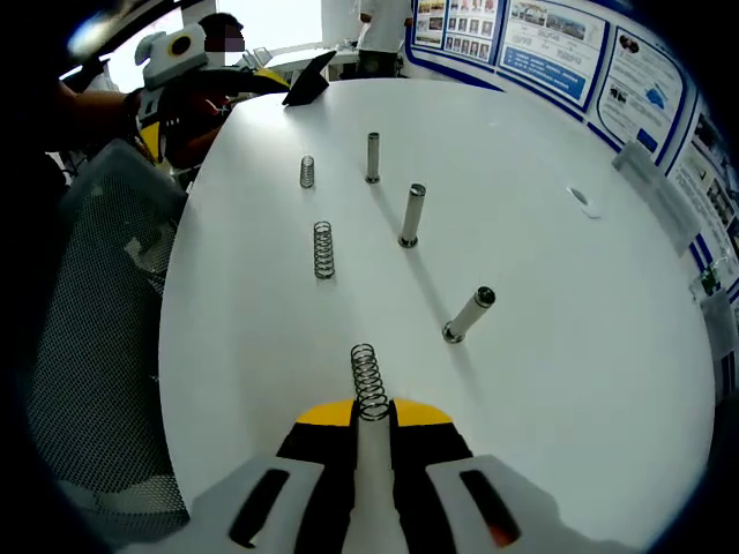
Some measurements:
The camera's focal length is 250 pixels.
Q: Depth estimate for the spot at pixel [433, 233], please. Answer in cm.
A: 21.5 cm
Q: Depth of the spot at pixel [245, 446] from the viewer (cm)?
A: 12.0 cm
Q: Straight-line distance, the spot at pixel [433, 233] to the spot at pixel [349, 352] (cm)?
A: 12.9 cm
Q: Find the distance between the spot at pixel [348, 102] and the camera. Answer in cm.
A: 41.9 cm
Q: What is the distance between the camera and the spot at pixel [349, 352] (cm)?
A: 15.9 cm
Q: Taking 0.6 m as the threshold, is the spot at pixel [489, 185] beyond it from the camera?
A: Nope
